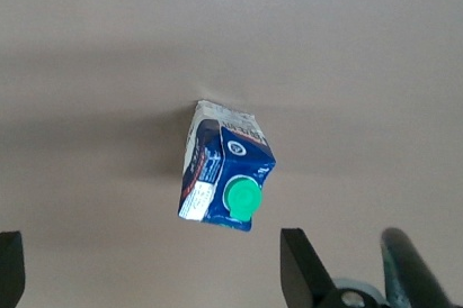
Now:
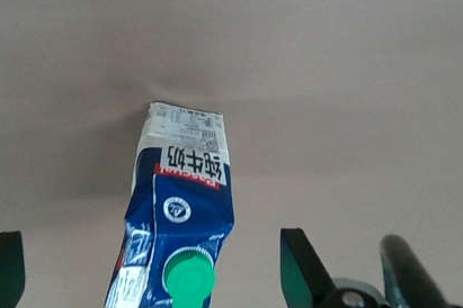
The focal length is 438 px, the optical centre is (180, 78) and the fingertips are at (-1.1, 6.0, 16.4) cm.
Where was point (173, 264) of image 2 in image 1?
[233, 183]
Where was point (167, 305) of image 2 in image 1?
[222, 219]
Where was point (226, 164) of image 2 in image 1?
[264, 137]
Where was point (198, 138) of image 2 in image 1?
[240, 122]
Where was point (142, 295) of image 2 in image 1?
[207, 206]
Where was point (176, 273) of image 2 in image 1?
[235, 190]
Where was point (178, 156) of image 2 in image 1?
[230, 125]
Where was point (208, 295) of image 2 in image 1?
[254, 212]
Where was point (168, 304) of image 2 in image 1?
[223, 218]
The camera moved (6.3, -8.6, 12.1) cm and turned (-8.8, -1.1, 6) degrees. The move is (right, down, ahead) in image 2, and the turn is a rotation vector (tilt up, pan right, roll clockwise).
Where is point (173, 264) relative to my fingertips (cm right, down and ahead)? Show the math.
In image 1: (233, 183)
Lens distortion: small
Without the rotation = (233, 183) rotated by (8.8, 1.1, -6) degrees = (247, 108)
Disparity in y = 108 - 264 = -156 px
Pixels from centre = 108 - 78 = 30 px
Depth = (focal length × move down - pixels from centre × move ahead) / disparity = (438 × (-8.6) - 30 × 12.1) / (-156) = (-3766.8 - 363) / (-156) = -4129.8 / (-156) = 26.5 cm
Right of the camera ≈ -0.5 cm
Down from the camera ≈ 11.4 cm
From the fingertips = (right, down, depth) - fingertips = (-0.5, 11.4, 26.5) - (-1.1, 6.0, 16.4) = (0.6, 5.4, 10.1) cm
Is that point where the fingertips would close? no
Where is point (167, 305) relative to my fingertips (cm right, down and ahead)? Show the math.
In image 1: (222, 219)
Lens distortion: small
Without the rotation = (222, 219) rotated by (8.8, 1.1, -6) degrees = (239, 143)
Disparity in y = 143 - 305 = -162 px
Pixels from centre = 143 - 78 = 65 px
Depth = (focal length × move down - pixels from centre × move ahead) / disparity = (438 × (-8.6) - 65 × 12.1) / (-162) = (-3766.8 - 786.5) / (-162) = -4553.3 / (-162) = 28.1 cm
Right of the camera ≈ -0.9 cm
Down from the camera ≈ 14.8 cm
From the fingertips = (right, down, depth) - fingertips = (-0.9, 14.8, 28.1) - (-1.1, 6.0, 16.4) = (0.2, 8.8, 11.7) cm
Is that point where the fingertips would close? no
